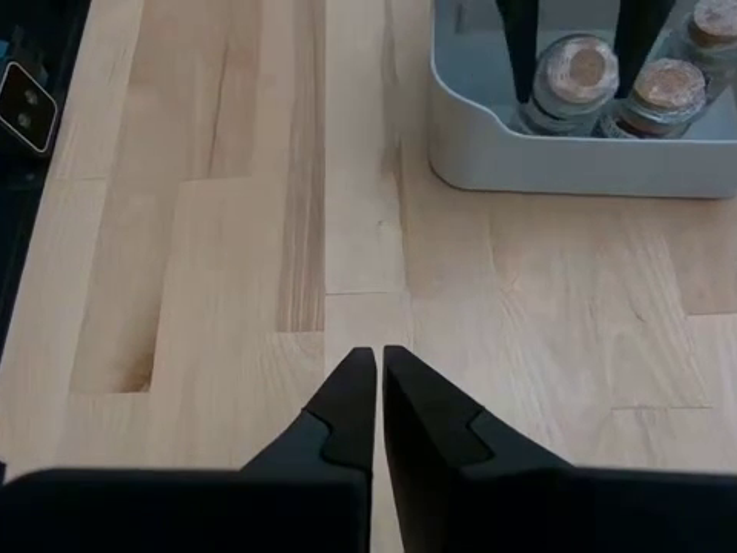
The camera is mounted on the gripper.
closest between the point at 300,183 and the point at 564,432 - the point at 564,432
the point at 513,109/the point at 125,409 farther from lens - the point at 513,109
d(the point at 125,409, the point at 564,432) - 222 millimetres
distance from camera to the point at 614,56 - 234 millimetres
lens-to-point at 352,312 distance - 270 millimetres
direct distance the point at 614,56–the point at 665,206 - 100 millimetres
